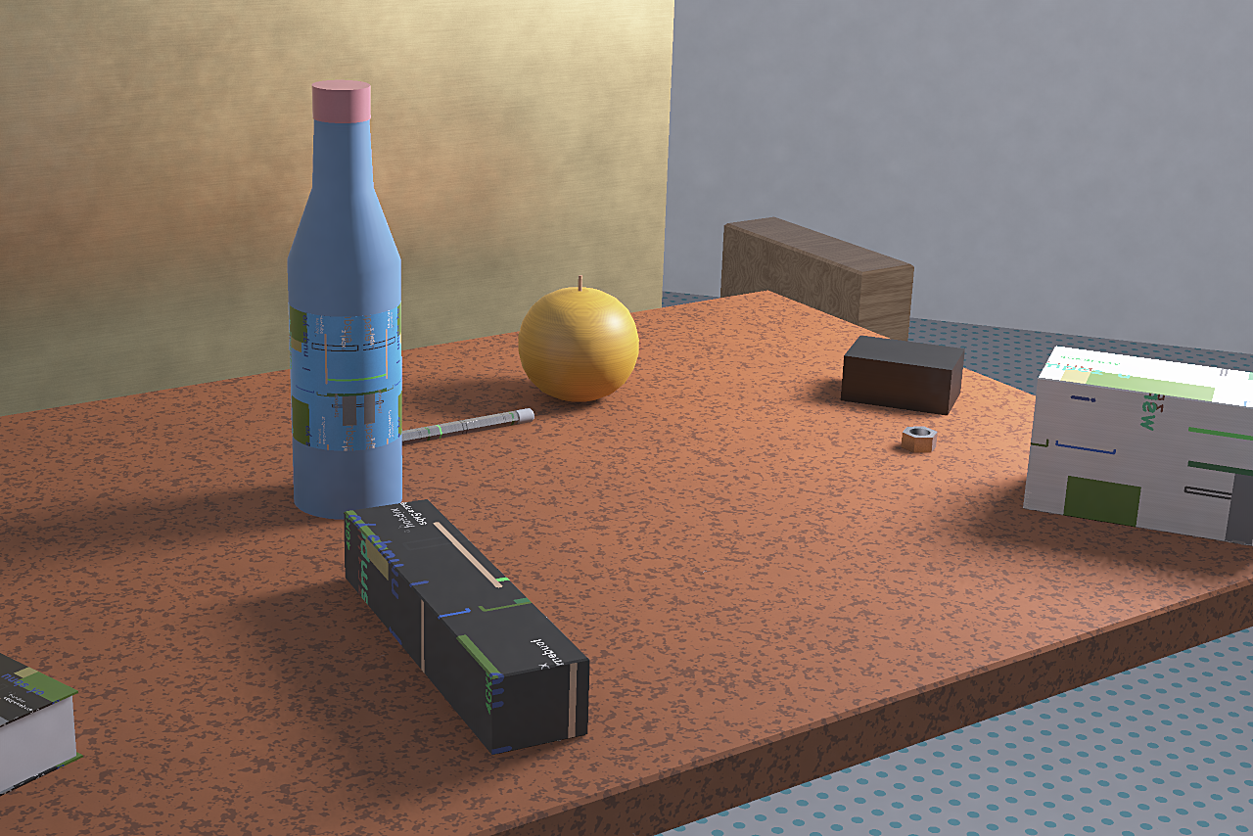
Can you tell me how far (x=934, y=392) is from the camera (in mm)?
1218

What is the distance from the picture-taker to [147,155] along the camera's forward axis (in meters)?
1.327

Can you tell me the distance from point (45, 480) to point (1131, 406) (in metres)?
0.606

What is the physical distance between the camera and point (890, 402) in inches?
48.43

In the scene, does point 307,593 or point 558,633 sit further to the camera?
point 307,593

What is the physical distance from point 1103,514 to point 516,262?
0.620 metres

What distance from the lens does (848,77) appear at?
3855 mm

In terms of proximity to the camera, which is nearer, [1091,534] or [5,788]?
[5,788]

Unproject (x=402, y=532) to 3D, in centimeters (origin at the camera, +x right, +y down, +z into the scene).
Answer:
(-10.9, 5.6, 92.1)

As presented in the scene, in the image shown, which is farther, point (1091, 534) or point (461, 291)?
point (461, 291)

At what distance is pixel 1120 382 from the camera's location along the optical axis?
41.10 inches

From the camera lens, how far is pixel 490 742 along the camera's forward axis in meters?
0.794

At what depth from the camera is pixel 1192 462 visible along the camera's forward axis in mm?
1031

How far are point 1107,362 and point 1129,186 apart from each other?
283.1 cm

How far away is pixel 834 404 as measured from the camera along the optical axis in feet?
4.044

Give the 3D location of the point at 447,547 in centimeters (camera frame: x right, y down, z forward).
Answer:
(-8.6, 6.2, 90.5)

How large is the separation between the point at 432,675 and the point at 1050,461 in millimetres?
397

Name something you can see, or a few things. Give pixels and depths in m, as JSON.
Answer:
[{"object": "block", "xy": [903, 375], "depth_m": 1.221}, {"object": "bottle", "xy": [345, 321], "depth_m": 0.989}]
